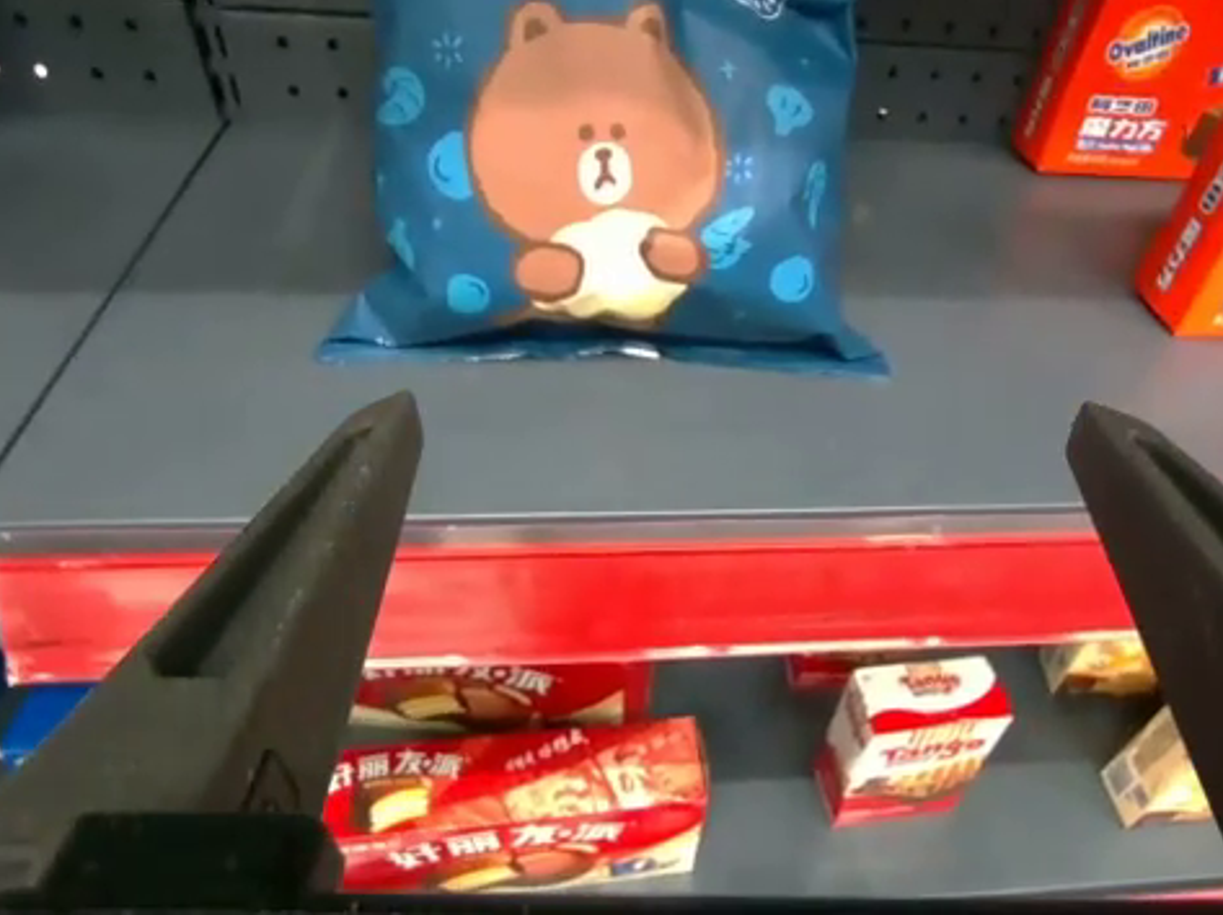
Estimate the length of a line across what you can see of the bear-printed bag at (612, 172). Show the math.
Real span ≈ 16.9 cm
Edges: (376, 165), (841, 179)
Span in the image = √((841 − 376)² + (179 − 165)²) = 465 px
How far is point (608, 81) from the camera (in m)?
0.272
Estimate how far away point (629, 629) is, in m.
0.287
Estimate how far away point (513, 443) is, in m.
0.298
